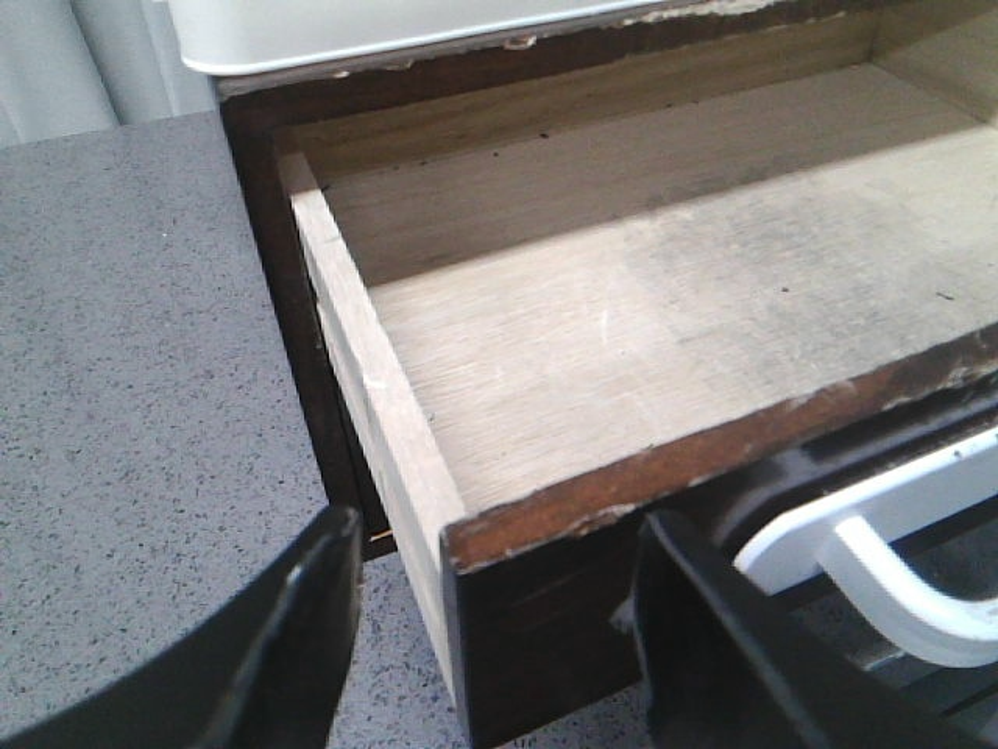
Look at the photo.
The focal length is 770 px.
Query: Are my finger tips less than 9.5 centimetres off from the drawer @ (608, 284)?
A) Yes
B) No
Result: B
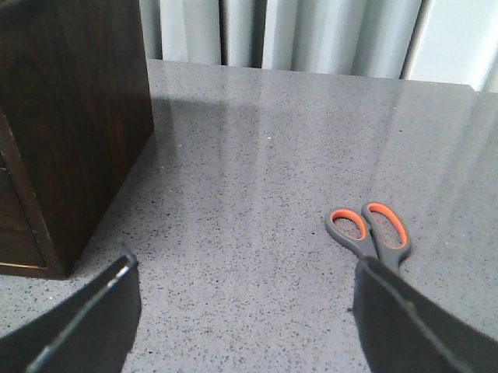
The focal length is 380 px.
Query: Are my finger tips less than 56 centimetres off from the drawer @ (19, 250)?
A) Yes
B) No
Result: A
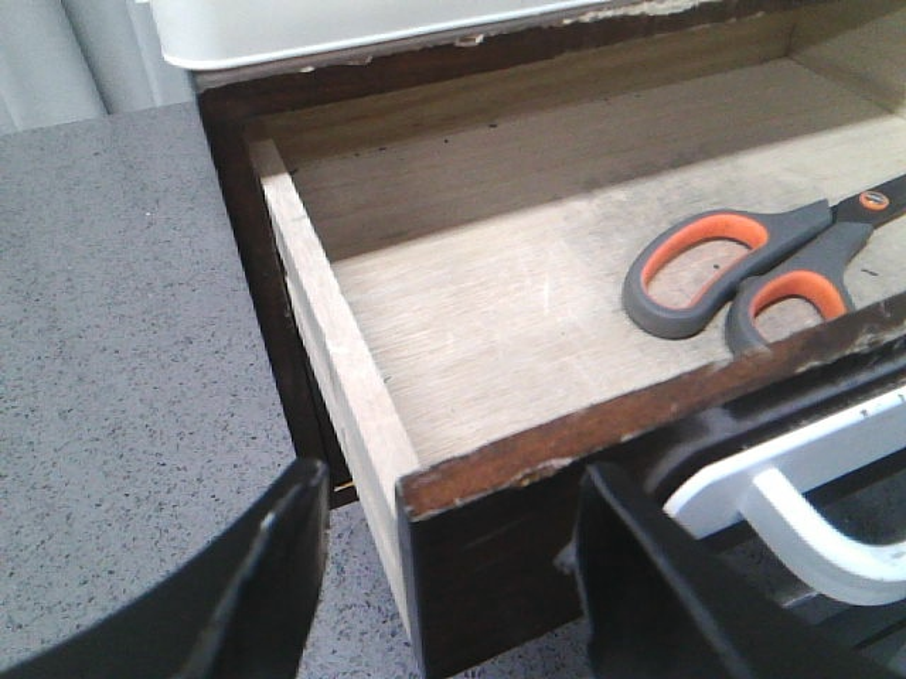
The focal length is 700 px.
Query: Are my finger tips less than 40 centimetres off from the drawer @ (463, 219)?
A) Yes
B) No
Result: A
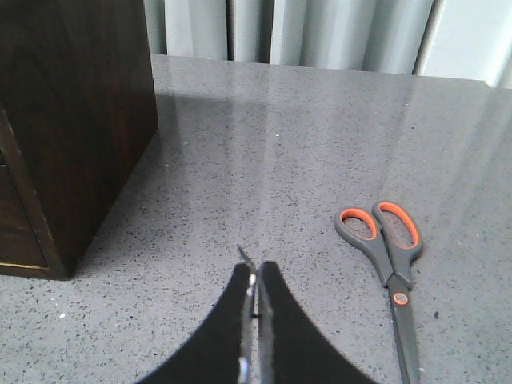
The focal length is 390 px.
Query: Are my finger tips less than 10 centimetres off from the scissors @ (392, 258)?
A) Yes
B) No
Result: B
